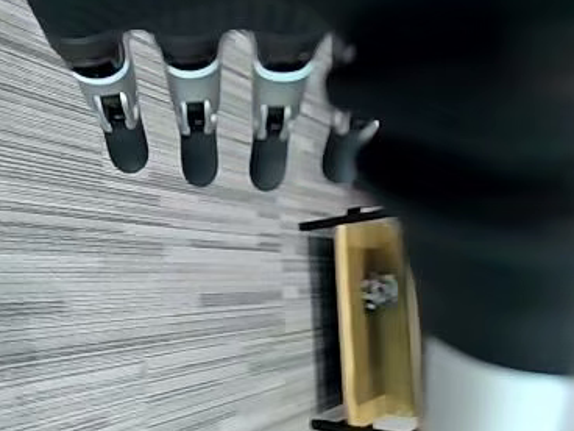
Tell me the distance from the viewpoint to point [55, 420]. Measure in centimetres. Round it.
69 centimetres
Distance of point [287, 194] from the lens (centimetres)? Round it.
127 centimetres
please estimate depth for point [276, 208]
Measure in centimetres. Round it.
123 centimetres
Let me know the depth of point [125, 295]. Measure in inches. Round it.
32 inches
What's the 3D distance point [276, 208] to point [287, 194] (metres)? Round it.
0.07 metres
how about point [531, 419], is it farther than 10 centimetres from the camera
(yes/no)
no
